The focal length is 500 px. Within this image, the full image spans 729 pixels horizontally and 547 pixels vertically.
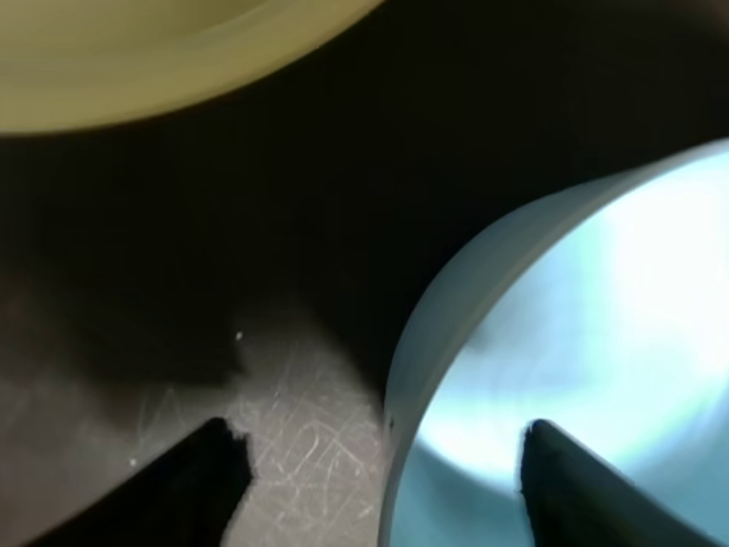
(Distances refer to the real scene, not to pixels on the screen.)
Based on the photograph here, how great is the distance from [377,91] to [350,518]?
103 millimetres

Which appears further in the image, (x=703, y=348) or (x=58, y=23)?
(x=703, y=348)

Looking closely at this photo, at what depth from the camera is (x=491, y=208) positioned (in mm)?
112

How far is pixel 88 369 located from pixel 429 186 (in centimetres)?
8.3

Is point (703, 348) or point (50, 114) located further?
point (703, 348)

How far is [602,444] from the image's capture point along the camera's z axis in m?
0.123

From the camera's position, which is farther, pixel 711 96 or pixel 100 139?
pixel 711 96

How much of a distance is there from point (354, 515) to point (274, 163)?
0.089 metres

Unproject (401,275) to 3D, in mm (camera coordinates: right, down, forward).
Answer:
(8, 1, 112)

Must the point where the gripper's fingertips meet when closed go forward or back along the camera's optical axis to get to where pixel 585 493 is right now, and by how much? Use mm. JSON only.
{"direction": "back", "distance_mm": 29}

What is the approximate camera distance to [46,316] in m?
0.101

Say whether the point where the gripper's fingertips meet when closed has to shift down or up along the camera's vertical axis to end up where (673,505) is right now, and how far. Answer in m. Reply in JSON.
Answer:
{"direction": "down", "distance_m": 0.024}

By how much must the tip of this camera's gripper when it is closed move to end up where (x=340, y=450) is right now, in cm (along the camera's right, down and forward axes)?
(-0.6, 0.9, 2.5)

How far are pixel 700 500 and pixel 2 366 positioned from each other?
0.161 m

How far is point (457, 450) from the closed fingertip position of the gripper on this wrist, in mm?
33

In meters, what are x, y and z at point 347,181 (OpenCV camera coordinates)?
(-0.004, -0.020, 0.105)

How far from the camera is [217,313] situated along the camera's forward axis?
0.351 ft

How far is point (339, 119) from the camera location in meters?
0.102

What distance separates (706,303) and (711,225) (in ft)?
0.065

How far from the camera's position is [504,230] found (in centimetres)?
10.7

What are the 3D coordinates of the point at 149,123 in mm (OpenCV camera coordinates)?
(-42, -29, 96)

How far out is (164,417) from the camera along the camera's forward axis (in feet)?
0.362

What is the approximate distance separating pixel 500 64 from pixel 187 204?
7.2cm

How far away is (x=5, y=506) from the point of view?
0.108 meters

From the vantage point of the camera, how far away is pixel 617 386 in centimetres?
12.0
